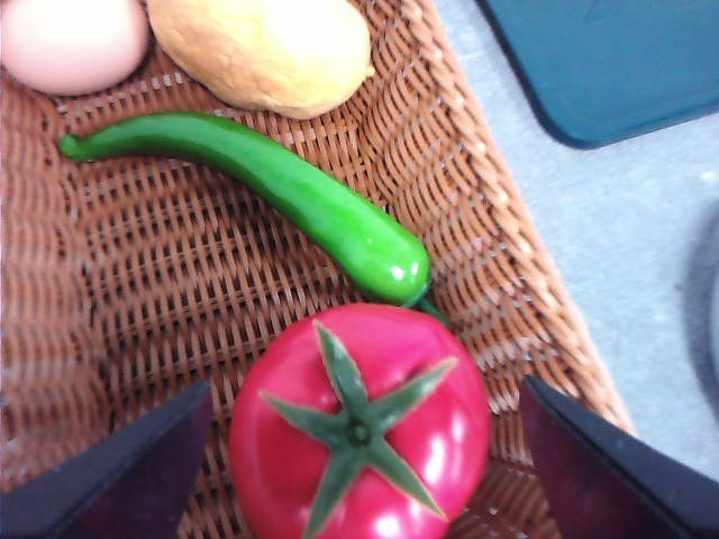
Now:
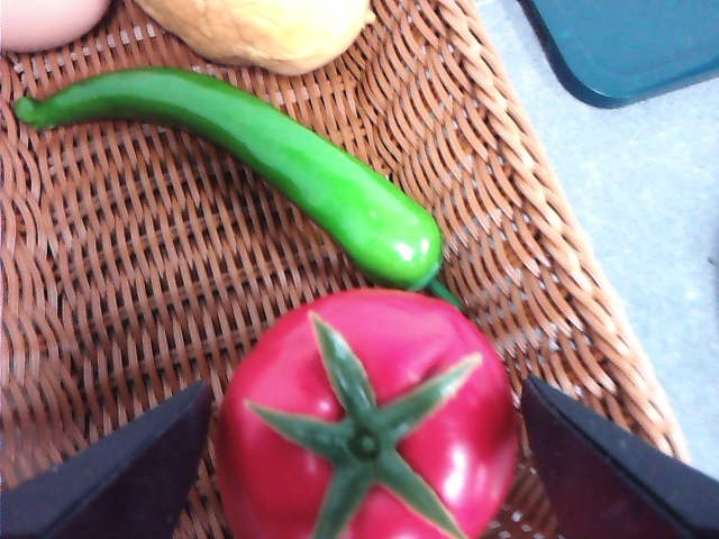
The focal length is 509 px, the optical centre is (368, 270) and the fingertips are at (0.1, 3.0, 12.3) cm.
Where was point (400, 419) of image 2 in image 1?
[388, 411]
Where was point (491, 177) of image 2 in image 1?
[472, 210]
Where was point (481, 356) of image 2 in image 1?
[457, 360]
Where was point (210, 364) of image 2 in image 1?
[223, 370]
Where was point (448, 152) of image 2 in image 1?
[436, 187]
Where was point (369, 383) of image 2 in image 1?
[362, 381]
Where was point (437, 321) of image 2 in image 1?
[421, 331]
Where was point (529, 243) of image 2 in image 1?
[505, 267]
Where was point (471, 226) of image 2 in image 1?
[456, 252]
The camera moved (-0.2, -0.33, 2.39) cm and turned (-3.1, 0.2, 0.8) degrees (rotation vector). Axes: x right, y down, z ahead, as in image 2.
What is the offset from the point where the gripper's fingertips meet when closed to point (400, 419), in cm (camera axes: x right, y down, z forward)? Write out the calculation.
Match in image 1: (388, 411)
Lens distortion: small
With the camera's turn undone = (388, 411) rotated by (3.1, -0.2, -0.8) degrees = (388, 381)
Disparity in y = 381 − 419 = -38 px
Pixels from centre = 381 − 270 = 111 px
Depth = (focal length × move down − pixels from centre × move ahead) / disparity = (509 × (-0.33) − 111 × 2.39) / (-38) = (-167.97 − 265.29) / (-38) = -433.26 / (-38) = 11.4 cm
Right of the camera = (x − centre x) × depth / focal length = (400 − 368) × 11.4 / 509 = 0.7 cm
Down from the camera = (y − centre y) × depth / focal length = (419 − 270) × 11.4 / 509 = 3.3 cm
Offset = (right, down, depth) − fingertips = (0.7, 3.3, 11.4) − (0.1, 3.0, 12.3) = (0.6, 0.3, -0.9) cm
Between the fingers? yes
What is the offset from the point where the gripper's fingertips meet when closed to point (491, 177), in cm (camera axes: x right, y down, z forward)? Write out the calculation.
Match in image 1: (472, 210)
Lens distortion: small
With the camera's turn undone = (472, 210) rotated by (3.1, -0.2, -0.8) degrees = (470, 180)
Disparity in x = 470 − 491 = -21 px
Pixels from centre = 470 − 368 = 102 px
Depth = (focal length × move right − pixels from centre × move ahead) / disparity = (509 × (-0.2) − 102 × 2.39) / (-21) = (-101.8 − 243.78) / (-21) = -345.58 / (-21) = 16.5 cm
Right of the camera = (x − centre x) × depth / focal length = (491 − 368) × 16.5 / 509 = 4.0 cm
Down from the camera = (y − centre y) × depth / focal length = (177 − 270) × 16.5 / 509 = -3.0 cm
Offset = (right, down, depth) − fingertips = (4.0, -3.0, 16.5) − (0.1, 3.0, 12.3) = (3.9, -6.0, 4.2) cm
Between the fingers? no
